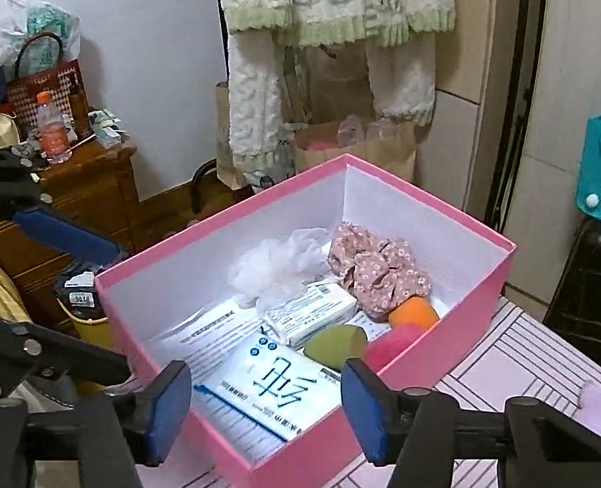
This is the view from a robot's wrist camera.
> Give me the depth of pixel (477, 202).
Roughly 4.6 ft.
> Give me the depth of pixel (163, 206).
Roughly 5.5 ft.
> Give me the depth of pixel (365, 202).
Roughly 1.7 ft.
